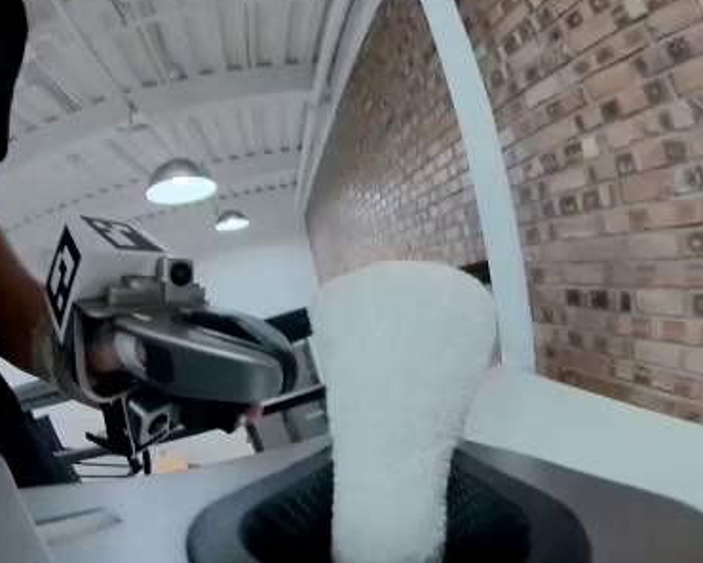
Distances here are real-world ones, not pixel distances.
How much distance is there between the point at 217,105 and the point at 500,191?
2.384 metres

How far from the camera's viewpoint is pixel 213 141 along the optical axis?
10.278 feet

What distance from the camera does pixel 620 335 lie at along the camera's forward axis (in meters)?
0.486

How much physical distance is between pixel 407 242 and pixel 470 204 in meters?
0.612

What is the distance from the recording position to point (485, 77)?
2.368ft

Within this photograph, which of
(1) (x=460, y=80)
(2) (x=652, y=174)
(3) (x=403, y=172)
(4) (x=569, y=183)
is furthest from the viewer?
(3) (x=403, y=172)

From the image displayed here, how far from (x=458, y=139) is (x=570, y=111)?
0.467m

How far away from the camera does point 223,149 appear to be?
3358mm

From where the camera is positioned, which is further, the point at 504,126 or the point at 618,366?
the point at 504,126

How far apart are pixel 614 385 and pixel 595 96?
0.697 m

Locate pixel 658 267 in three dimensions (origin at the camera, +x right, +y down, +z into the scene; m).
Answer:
(0.608, -0.041, 0.381)

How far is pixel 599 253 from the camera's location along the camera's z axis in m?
0.517

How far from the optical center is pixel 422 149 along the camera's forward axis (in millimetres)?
1187

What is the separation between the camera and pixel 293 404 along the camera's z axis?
767 mm

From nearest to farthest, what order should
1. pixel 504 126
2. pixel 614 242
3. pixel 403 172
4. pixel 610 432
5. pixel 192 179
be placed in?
1. pixel 610 432
2. pixel 614 242
3. pixel 504 126
4. pixel 403 172
5. pixel 192 179

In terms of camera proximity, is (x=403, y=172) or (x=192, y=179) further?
(x=192, y=179)

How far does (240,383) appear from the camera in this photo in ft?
0.417

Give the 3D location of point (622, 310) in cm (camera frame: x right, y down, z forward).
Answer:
(61.2, 6.0, 47.7)

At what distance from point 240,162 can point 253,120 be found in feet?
3.036

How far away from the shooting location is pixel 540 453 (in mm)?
286

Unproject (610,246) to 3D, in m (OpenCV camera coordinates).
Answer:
(0.574, -0.090, 0.485)

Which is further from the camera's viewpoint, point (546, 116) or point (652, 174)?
point (546, 116)

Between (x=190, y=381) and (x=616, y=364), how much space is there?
822mm
